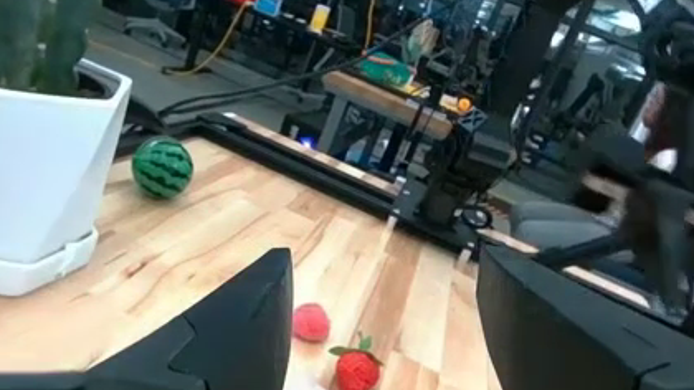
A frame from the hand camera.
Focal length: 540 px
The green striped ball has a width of 0.058 metres.
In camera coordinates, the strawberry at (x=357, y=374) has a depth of 0.378 metres.
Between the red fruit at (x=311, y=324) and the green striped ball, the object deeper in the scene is the green striped ball.
